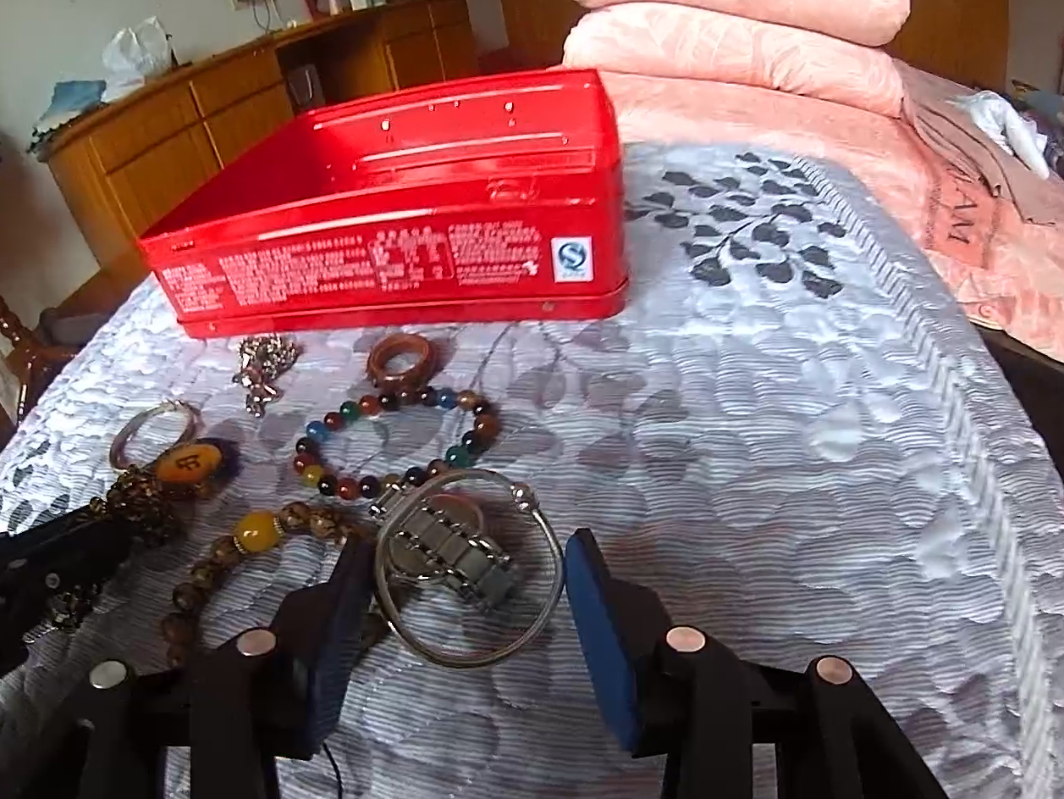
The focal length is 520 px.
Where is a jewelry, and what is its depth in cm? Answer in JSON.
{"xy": [476, 441], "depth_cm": 17.9}
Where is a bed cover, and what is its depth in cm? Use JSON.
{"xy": [791, 441], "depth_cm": 15.5}
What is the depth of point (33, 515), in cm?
19.7
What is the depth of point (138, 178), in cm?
121.4
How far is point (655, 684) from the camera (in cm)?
7.0
